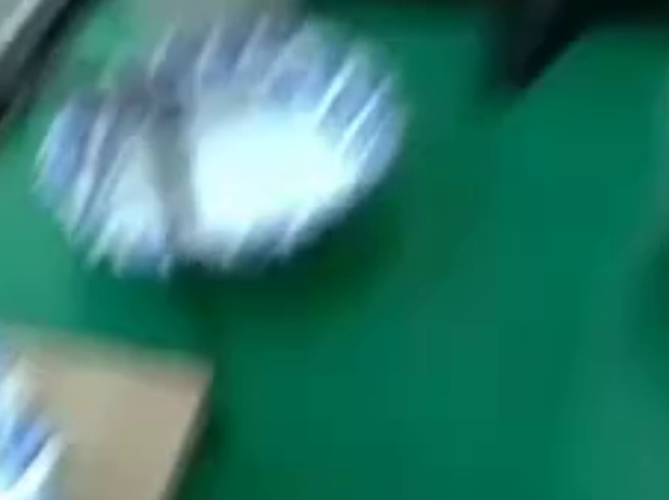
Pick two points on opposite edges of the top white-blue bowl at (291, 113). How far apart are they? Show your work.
Actual size: about 18.5 cm
Opposite edges: (40, 159), (400, 134)
Size in pixels = sqrt((400 - 40)^2 + (159 - 134)^2) = 361 px
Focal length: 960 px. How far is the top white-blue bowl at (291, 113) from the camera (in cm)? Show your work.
Distance from the camera = focal length * actual size / size in pixels = 960 * 18.5 / 361 = 49.2 cm
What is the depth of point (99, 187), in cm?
50.6
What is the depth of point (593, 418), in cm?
41.4
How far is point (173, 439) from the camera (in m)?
0.370
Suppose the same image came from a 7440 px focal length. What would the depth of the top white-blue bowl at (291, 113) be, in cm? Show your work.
Distance from the camera = focal length * actual size / size in pixels = 7440 * 18.5 / 361 = 381.3 cm
